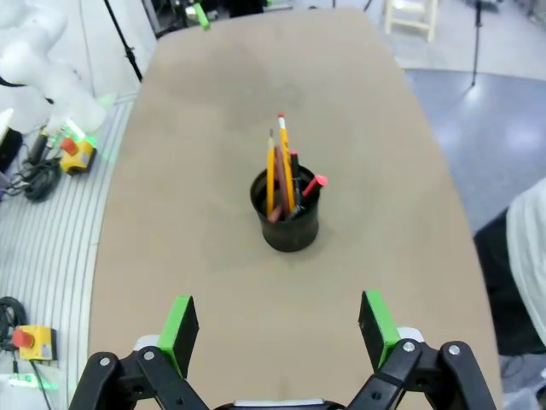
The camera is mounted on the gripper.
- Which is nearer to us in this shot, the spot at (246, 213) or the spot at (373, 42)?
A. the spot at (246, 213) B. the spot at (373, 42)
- A
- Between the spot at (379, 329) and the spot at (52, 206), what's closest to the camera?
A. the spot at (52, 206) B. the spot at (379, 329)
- B
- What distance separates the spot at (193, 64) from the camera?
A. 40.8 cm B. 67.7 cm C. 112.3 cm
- B
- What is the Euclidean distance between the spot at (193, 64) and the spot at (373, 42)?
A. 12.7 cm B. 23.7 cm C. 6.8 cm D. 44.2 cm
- D
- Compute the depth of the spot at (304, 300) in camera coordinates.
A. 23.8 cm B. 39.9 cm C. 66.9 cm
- B
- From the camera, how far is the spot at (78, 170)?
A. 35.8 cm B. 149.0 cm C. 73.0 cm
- C
